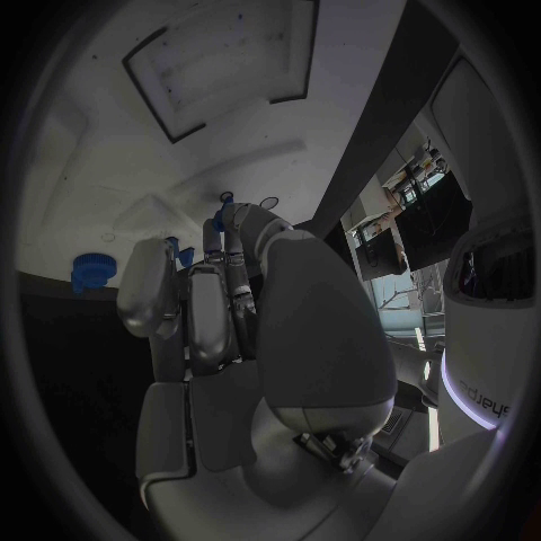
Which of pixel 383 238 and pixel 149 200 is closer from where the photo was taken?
pixel 149 200

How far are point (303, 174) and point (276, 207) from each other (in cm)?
5.0

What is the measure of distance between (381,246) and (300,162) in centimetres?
157.8

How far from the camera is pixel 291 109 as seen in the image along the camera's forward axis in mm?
76

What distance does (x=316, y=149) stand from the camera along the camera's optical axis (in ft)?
0.372

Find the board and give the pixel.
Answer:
(102, 215)

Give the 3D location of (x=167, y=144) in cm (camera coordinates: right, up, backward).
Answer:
(-5.9, 6.0, -6.7)

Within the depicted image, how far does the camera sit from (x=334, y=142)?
109 mm

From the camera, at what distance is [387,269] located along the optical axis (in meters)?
1.204

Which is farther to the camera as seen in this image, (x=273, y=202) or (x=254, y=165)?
(x=273, y=202)

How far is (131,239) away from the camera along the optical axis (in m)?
0.113

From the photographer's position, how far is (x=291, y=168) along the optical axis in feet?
0.397

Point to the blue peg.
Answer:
(90, 272)

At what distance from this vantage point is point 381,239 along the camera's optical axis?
1229 mm

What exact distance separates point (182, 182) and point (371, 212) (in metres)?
1.517

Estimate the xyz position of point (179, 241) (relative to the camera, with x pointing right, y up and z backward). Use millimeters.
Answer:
(-101, 26, -158)

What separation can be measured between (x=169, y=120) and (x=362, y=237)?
1.686m

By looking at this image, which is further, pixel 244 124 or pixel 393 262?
pixel 393 262

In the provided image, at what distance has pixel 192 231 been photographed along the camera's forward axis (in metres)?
0.156
